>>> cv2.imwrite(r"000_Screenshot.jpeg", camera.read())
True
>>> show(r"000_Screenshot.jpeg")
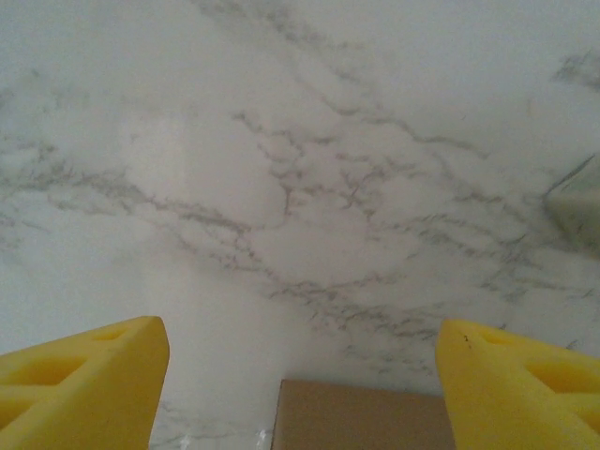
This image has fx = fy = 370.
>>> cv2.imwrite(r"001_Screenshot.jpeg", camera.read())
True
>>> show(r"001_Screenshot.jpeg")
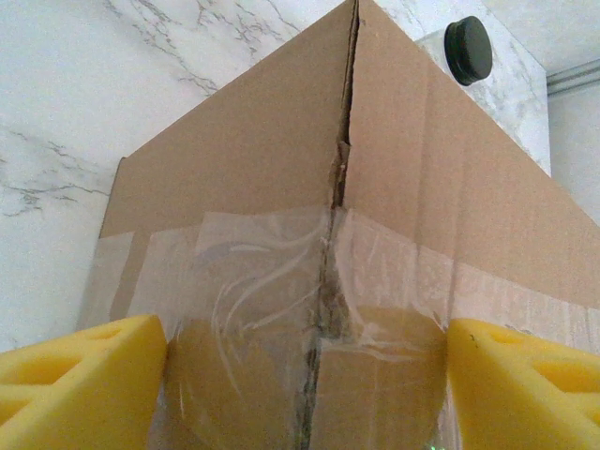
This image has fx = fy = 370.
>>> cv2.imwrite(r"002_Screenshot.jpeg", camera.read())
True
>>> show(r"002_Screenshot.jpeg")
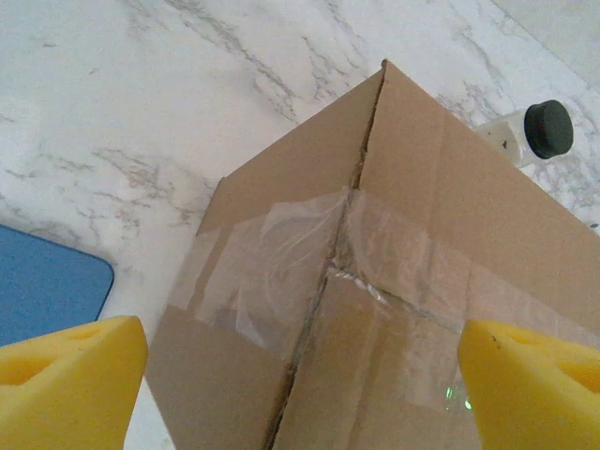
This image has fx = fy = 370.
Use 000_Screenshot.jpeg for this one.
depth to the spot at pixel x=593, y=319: 189 millimetres
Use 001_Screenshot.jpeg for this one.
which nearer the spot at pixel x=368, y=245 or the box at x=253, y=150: The spot at pixel x=368, y=245
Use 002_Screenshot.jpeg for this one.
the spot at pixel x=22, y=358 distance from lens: 71 millimetres
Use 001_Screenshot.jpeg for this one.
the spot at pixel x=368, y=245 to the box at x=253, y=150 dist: 41 millimetres
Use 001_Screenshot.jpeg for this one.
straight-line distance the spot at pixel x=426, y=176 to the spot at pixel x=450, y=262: 23 millimetres
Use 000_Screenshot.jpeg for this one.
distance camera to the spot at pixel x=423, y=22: 170 millimetres
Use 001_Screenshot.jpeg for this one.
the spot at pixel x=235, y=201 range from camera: 96 millimetres
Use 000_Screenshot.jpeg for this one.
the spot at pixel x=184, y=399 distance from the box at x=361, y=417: 90 millimetres
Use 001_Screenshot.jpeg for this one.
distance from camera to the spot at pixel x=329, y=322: 67 millimetres
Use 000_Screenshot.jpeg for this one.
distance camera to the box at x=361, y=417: 164 millimetres
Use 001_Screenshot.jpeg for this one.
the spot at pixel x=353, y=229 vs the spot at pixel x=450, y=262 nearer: The spot at pixel x=353, y=229
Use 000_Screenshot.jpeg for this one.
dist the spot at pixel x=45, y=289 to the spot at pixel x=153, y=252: 57 millimetres
